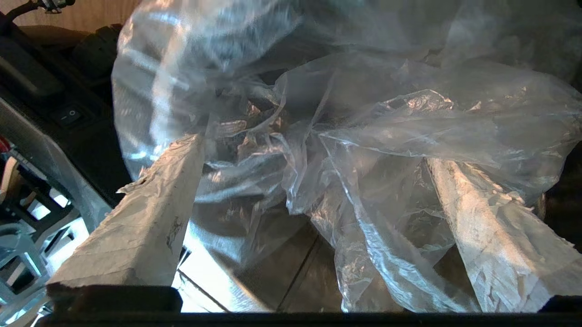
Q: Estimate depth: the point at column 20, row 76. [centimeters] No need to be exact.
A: 34 cm.
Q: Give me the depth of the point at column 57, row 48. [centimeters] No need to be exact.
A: 40 cm.
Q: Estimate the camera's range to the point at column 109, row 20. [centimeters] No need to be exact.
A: 53 cm.
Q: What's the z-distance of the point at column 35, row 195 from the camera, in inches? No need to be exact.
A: 21 in.
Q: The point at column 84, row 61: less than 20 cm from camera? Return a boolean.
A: False
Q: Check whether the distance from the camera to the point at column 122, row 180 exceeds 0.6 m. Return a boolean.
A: False
